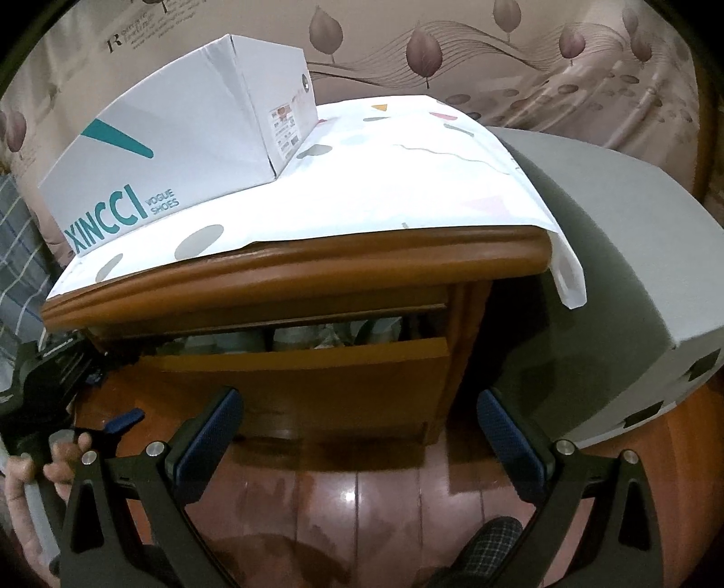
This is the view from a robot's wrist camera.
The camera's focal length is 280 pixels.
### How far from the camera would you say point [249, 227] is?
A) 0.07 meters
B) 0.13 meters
B) 0.13 meters

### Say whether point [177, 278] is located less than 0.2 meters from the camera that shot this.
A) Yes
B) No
A) Yes

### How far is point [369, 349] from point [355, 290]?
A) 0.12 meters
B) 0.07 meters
B) 0.07 meters

